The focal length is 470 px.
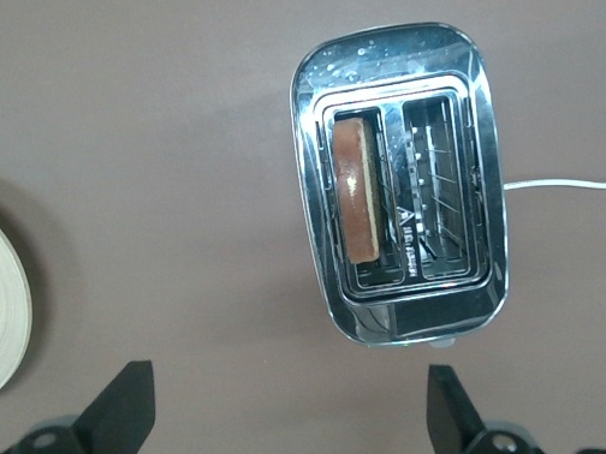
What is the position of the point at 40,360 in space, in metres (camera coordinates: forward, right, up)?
(0.615, -0.335, -0.171)

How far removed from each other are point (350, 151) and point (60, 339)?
1.609ft

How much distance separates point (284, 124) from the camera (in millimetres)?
534

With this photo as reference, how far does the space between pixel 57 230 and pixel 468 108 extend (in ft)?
1.63

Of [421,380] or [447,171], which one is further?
[421,380]

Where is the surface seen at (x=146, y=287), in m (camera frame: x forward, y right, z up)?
(0.585, -0.192, -0.074)

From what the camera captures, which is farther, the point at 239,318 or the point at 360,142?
the point at 239,318

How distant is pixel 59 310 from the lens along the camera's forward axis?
601 mm

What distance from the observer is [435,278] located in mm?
368

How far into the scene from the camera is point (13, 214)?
584 mm

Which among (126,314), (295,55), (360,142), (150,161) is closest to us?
(360,142)

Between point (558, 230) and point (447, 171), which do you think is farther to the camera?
point (558, 230)

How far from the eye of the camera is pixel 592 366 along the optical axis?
54.9 centimetres

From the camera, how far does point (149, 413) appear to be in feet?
0.52

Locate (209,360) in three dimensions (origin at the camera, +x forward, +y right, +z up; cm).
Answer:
(59.3, -11.5, -16.7)

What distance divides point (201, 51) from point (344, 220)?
32.0cm

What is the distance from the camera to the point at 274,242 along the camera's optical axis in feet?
1.83

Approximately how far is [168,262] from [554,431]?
520 millimetres

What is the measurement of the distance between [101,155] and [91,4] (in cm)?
17.3

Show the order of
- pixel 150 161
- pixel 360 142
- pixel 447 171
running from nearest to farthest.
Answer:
pixel 360 142 < pixel 447 171 < pixel 150 161

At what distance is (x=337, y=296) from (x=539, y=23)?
0.38 meters

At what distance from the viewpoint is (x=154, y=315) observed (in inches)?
23.22

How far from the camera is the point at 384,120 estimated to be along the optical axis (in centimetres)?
34.8
